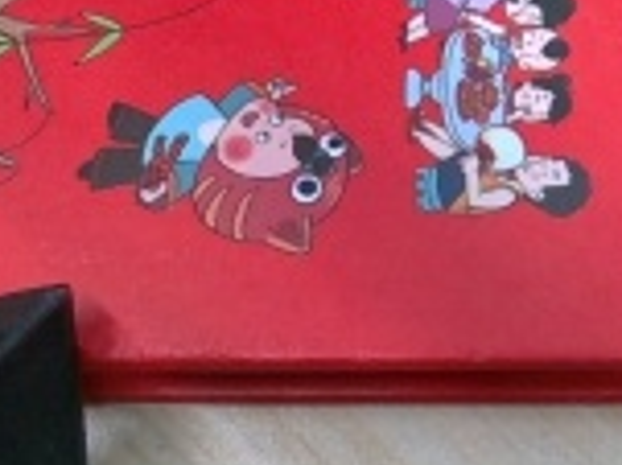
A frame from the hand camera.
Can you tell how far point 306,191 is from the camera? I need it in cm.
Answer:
9.2 cm
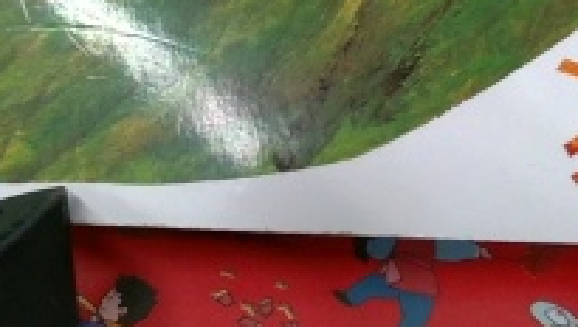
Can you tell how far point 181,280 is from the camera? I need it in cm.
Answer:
9.9 cm
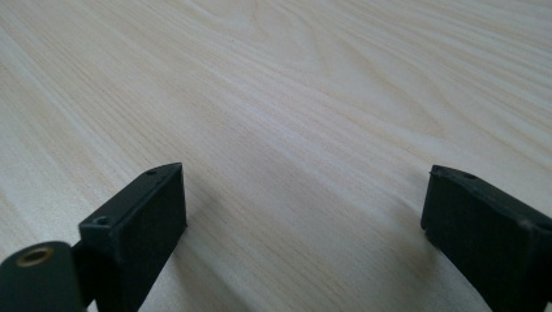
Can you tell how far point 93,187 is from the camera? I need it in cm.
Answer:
10.6 cm
